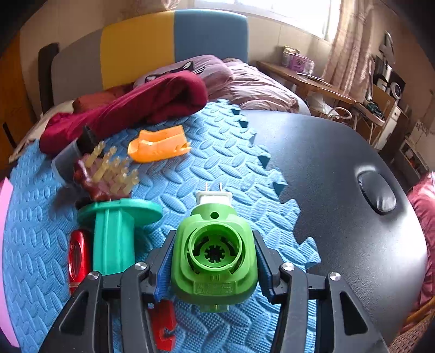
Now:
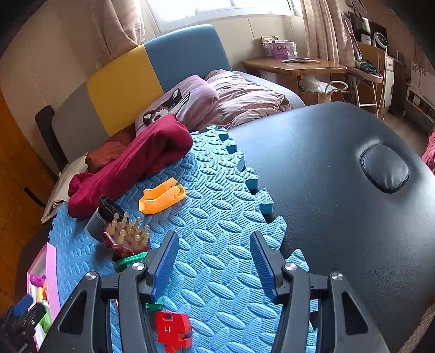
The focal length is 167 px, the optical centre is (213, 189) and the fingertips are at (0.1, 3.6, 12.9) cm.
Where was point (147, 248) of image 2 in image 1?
[129, 197]
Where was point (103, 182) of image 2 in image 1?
[91, 117]
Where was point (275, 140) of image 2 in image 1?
[285, 133]
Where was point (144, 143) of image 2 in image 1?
[156, 84]
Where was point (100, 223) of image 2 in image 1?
[74, 156]
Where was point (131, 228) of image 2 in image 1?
[117, 164]
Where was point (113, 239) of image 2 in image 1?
[88, 173]
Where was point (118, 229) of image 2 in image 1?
[97, 164]
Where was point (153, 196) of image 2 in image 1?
[151, 140]
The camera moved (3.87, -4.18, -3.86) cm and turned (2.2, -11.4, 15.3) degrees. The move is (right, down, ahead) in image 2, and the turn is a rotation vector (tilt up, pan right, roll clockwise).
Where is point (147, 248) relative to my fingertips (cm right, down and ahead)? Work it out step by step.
Same point in image 1: (129, 197)
Lens distortion: too large to triangulate
Depth ≈ 17.6 cm
Right of the camera ≈ -7.7 cm
Down from the camera ≈ 6.8 cm
Offset = (right, down, depth) − fingertips = (-7.7, 6.8, 17.6) − (0.1, 3.6, 12.9) = (-7.8, 3.2, 4.7) cm
Between the fingers? no
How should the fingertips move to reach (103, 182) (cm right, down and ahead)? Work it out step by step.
Same point in image 1: (91, 117)
Lens distortion: too large to triangulate
Depth ≈ 27.3 cm
Right of the camera ≈ -21.4 cm
Down from the camera ≈ -1.5 cm
Offset = (right, down, depth) − fingertips = (-21.4, -1.5, 27.3) − (0.1, 3.6, 12.9) = (-21.5, -5.1, 14.4) cm
Between the fingers? no
